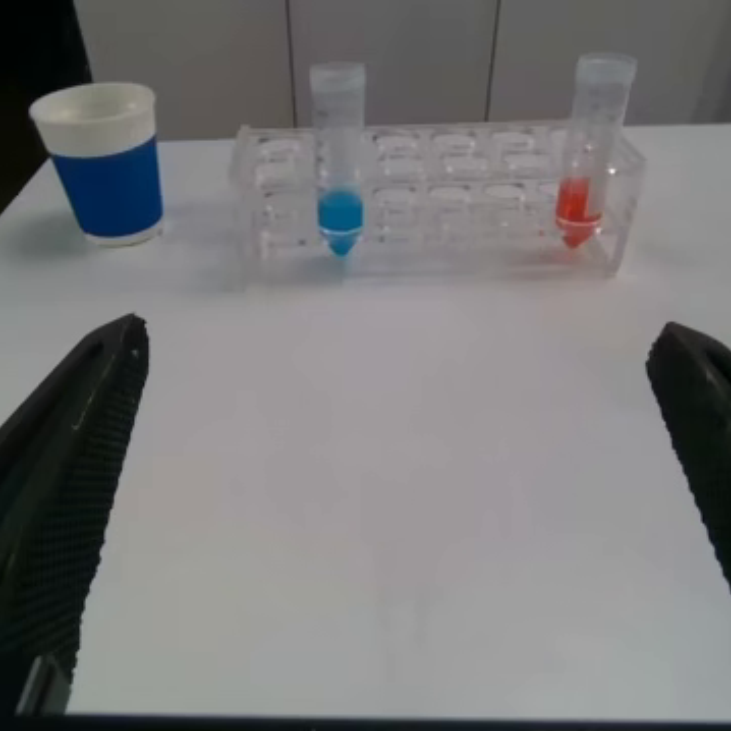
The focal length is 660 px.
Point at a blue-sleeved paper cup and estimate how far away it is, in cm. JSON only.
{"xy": [115, 210], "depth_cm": 44.2}
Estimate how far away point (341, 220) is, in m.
0.399
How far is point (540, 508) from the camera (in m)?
0.280
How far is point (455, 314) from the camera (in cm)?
38.8
